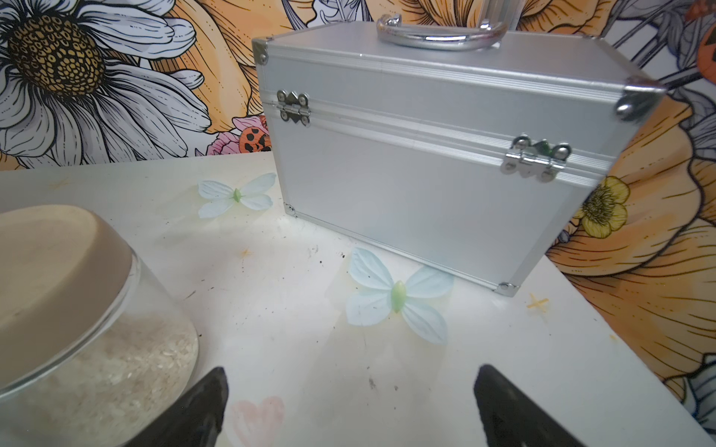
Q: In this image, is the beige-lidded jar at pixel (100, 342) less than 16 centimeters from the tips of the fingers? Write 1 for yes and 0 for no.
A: 1
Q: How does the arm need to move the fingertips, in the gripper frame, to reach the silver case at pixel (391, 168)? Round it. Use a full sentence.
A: In the tool frame, the silver case at pixel (391, 168) is offset from the fingertips by 3 centimeters to the right, 4 centimeters up and 13 centimeters forward.
